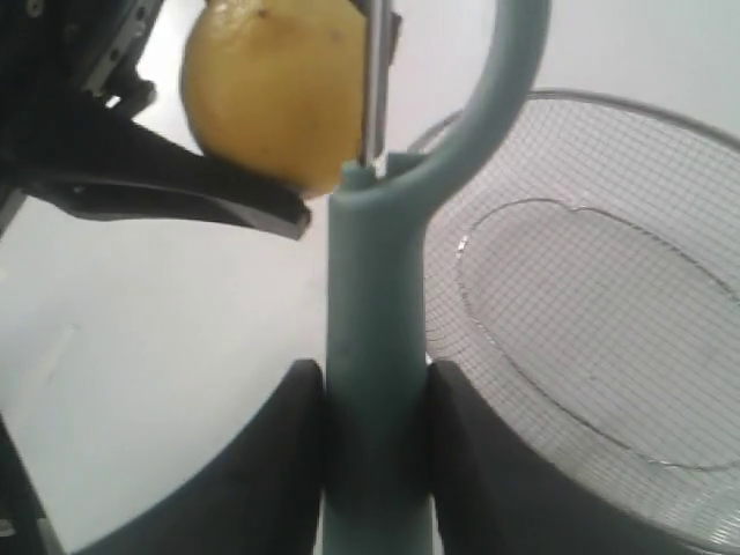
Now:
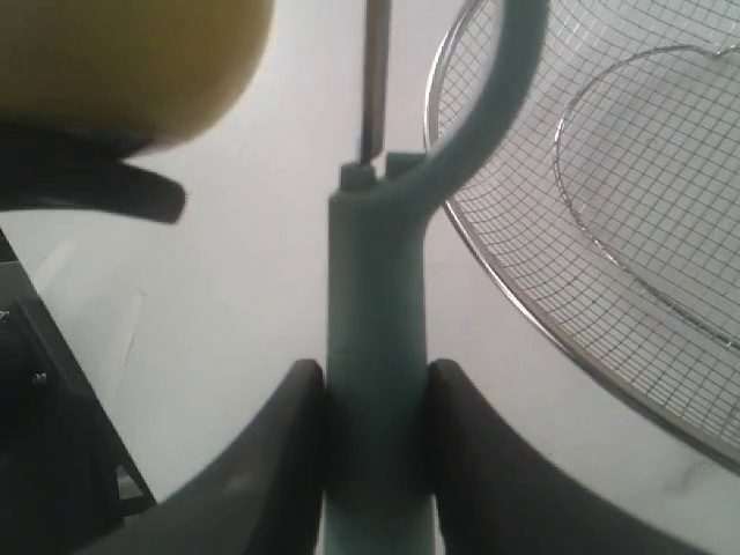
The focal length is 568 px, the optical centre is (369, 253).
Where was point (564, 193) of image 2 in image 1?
[462, 288]
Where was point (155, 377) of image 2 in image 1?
[76, 404]
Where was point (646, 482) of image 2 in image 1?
hidden
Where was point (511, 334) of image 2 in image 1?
hidden
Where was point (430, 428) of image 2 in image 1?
on the gripper
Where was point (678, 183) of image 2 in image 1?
[541, 292]
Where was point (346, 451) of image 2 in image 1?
moved
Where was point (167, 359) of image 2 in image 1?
[91, 388]
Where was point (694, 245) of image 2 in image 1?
[549, 338]
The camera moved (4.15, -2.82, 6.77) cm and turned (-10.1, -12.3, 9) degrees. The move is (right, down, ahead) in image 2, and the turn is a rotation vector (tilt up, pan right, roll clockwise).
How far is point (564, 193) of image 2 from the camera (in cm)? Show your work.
Same point in image 1: (462, 288)
Lens distortion: small
With the camera's turn undone = (462, 288) rotated by (10.1, 12.3, -9) degrees = (591, 160)
Shift in y = 160 − 193 = -33 px
Pixels from centre = 160 − 253 = -93 px
Depth = (focal length × move down − pixels from centre × move ahead) / shift = (568 × (-2.82) − (-93) × 6.77) / (-33) = (-1601.76 − (-629.61)) / (-33) = -972.15 / (-33) = 29.5 cm
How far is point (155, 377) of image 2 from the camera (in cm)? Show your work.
Same point in image 1: (76, 404)
Lens distortion: small
With the camera's turn undone = (76, 404) rotated by (10.1, 12.3, -9) degrees = (240, 323)
Shift in x = 240 − 155 = 85 px
Pixels from centre = 240 − 369 = -129 px
Depth = (focal length × move right − pixels from centre × move ahead) / shift = (568 × 4.15 − (-129) × 6.77) / 85 = (2357.2 − (-873.33)) / 85 = 3230.53 / 85 = 38.0 cm
